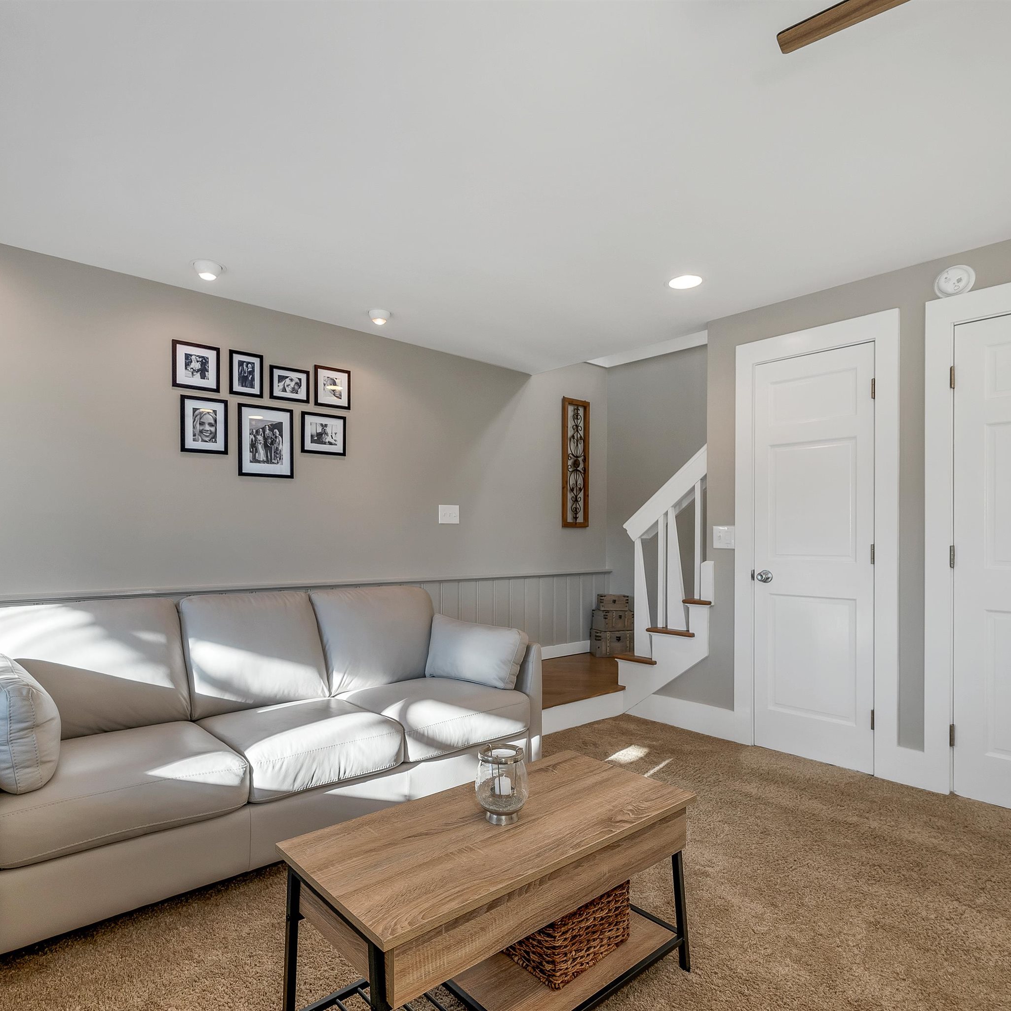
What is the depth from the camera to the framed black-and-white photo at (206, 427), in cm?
304.4
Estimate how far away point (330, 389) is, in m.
3.474
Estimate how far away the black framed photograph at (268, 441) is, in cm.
324.2
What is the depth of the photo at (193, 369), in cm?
301.9
